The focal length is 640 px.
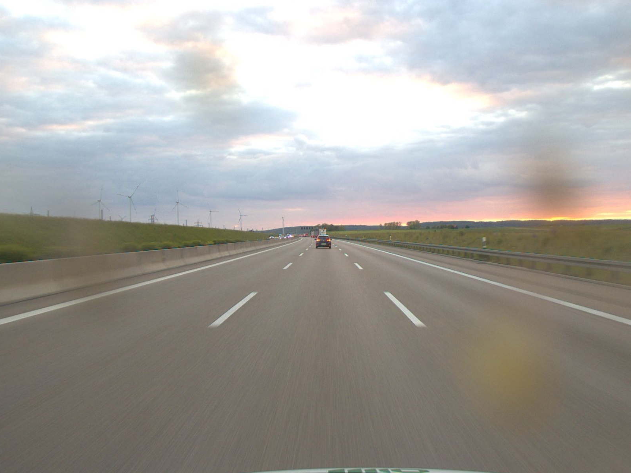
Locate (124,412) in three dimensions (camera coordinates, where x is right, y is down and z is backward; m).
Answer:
(-1.62, 1.43, -5.52)

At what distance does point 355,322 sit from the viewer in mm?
11089

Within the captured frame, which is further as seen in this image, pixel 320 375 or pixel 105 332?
pixel 105 332

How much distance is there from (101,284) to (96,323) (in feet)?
26.6

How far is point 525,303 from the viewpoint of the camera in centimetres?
1381

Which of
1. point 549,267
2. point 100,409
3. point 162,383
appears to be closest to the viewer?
point 100,409

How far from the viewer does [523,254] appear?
28.4 metres

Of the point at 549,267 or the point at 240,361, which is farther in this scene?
the point at 549,267

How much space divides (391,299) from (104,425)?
995cm

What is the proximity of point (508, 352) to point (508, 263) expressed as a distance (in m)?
23.6

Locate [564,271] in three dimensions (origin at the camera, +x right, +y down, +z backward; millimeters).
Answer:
(9502, 1286, -23946)

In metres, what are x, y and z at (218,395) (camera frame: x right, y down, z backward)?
(-0.92, 1.43, -6.06)

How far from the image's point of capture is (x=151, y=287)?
17748mm

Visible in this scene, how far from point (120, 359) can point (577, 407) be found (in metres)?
5.12

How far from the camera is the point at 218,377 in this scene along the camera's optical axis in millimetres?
6845

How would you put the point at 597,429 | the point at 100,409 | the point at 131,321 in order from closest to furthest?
the point at 597,429
the point at 100,409
the point at 131,321

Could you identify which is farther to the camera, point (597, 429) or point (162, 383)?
point (162, 383)

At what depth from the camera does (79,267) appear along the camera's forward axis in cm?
1780

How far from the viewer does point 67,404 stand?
5768mm

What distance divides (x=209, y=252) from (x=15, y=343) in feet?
92.9

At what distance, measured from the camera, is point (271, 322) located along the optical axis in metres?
10.9

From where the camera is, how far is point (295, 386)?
251 inches

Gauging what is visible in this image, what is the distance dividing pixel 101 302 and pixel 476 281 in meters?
11.7
